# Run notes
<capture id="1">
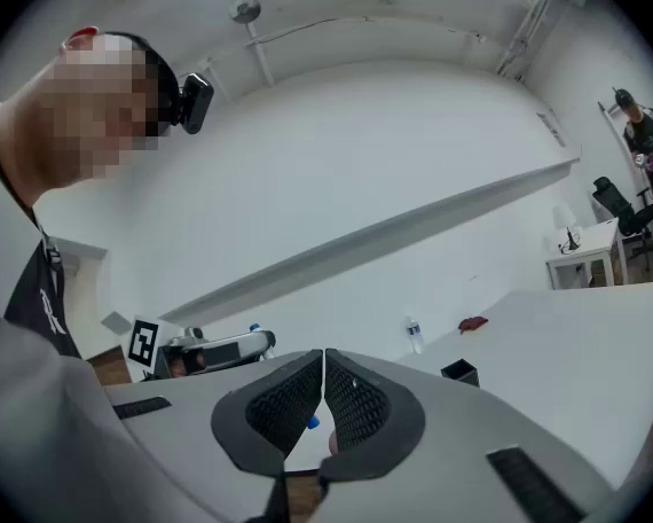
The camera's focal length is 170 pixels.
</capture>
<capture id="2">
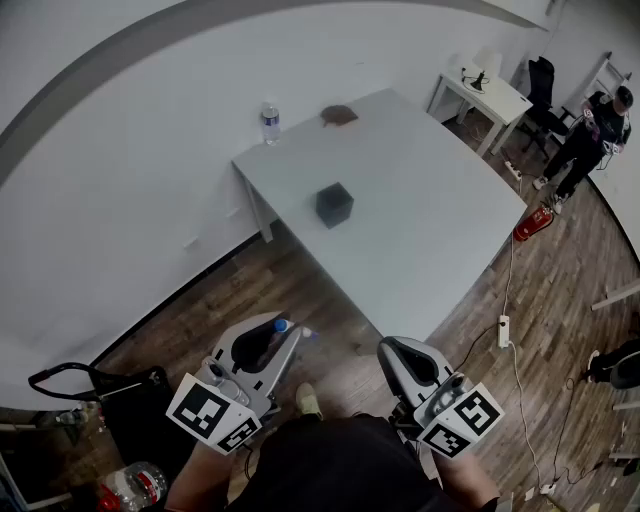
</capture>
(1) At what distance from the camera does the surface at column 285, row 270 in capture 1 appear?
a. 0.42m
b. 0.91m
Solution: b
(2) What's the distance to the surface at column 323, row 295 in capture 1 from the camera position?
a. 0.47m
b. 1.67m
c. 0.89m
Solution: c
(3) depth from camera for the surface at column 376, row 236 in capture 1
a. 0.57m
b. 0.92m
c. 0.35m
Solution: b
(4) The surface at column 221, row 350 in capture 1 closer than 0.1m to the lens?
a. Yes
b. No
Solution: b
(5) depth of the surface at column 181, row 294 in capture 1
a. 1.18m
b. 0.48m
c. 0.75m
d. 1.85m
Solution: c
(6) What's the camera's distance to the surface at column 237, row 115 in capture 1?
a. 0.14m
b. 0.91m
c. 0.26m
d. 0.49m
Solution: b
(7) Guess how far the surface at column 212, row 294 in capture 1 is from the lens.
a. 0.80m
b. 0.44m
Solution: a
